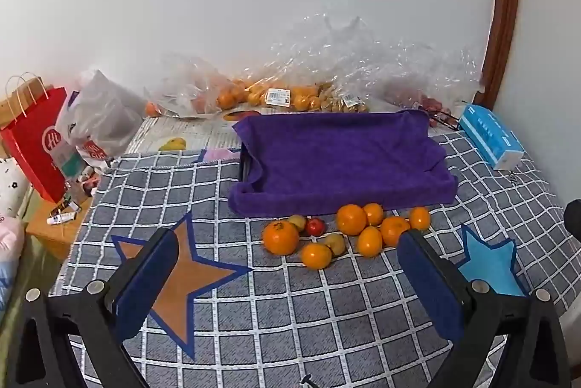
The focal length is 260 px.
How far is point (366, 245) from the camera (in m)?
0.294
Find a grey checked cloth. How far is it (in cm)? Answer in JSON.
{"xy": [353, 326], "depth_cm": 23.0}
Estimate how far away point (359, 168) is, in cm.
42.4
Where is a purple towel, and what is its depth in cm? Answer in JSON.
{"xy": [313, 164], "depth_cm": 43.2}
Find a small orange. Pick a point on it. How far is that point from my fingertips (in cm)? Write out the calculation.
Where the fingertips would meet: pixel (287, 224), depth ≈ 13.1 cm
Small orange: pixel (351, 218), depth ≈ 31.4 cm
Forward = object depth − fingertip depth = 31.4 − 13.1 = 18.3 cm
Right of the fingertips ≈ 7.9 cm
Down from the fingertips ≈ 4.3 cm
Total distance = √(forward² + right² + down²) = √(18.3² + 7.9² + 4.3²) = 20.4 cm
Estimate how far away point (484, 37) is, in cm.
56.5
